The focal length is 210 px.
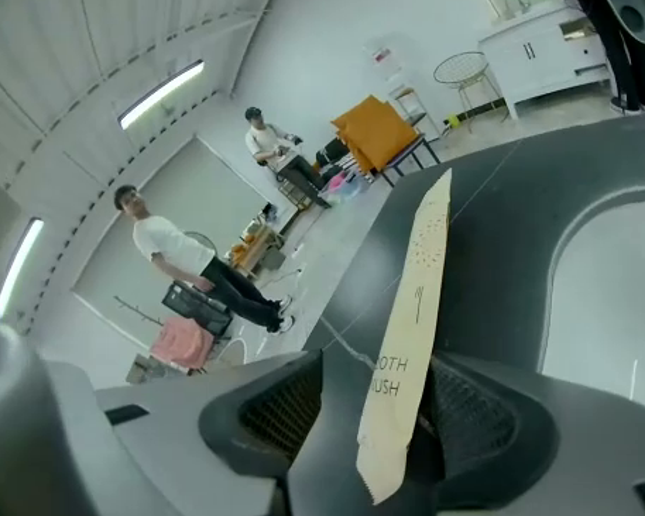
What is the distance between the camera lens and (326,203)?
3.231 meters

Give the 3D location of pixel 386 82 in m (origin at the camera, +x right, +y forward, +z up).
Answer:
(0.620, 1.897, 1.991)

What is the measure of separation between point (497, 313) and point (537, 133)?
6.240 ft

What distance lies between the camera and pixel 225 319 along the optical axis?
3405 mm

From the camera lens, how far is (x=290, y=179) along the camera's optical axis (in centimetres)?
300.3

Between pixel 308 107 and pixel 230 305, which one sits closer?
pixel 230 305

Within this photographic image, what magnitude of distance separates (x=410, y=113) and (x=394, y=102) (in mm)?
397

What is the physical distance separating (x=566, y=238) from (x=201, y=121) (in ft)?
16.666

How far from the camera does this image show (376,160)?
1.364 m

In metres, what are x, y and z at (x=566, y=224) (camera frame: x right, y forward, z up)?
(0.162, 0.084, 0.022)

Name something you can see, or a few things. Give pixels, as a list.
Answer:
- box (412, 296)

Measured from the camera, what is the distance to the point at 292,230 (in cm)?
407.4

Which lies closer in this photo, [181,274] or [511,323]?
[511,323]

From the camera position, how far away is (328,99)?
2745 millimetres

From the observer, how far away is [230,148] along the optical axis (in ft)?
12.917

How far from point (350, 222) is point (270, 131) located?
1704 mm

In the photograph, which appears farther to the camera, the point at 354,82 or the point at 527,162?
the point at 354,82

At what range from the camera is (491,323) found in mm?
100
